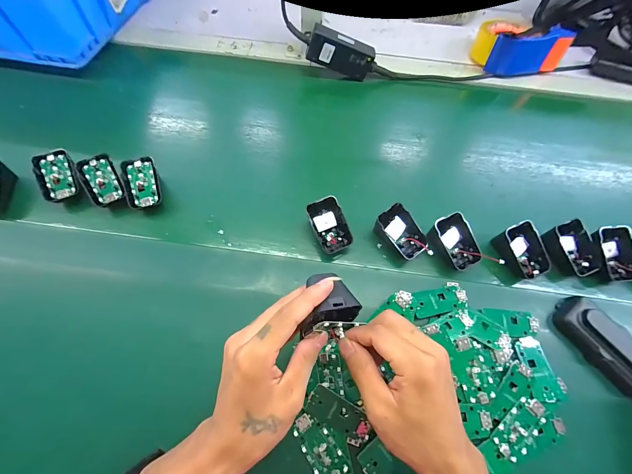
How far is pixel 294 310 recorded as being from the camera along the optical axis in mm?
213

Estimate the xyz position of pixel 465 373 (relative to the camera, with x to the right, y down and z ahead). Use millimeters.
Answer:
(159, 145, 309)

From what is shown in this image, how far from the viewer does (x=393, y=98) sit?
66.8 cm

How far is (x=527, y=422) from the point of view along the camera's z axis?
0.299 metres

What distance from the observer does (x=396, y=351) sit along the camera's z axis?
8.67 inches

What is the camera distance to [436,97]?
2.067ft

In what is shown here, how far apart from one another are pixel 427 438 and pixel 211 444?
155 mm

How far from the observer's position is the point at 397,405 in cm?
21.4

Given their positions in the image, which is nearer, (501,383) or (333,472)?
(333,472)

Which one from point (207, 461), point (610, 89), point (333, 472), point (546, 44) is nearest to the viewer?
point (207, 461)

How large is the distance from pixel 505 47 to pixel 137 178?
66.3cm

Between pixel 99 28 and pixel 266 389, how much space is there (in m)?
0.711

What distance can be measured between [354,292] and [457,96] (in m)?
0.507

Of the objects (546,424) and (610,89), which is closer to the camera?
(546,424)

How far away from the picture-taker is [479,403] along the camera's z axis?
0.983 ft

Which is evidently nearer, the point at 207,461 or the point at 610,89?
the point at 207,461

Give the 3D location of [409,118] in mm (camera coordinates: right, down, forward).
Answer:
(224, -284, 700)

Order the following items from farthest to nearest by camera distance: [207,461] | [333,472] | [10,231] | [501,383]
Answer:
[10,231], [501,383], [333,472], [207,461]

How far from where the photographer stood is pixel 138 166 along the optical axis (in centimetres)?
39.9

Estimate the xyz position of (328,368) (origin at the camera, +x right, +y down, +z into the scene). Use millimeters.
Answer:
(14, 140, 311)

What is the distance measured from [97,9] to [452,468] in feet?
2.747

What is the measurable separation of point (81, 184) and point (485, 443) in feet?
1.856

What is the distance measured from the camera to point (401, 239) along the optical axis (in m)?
0.384
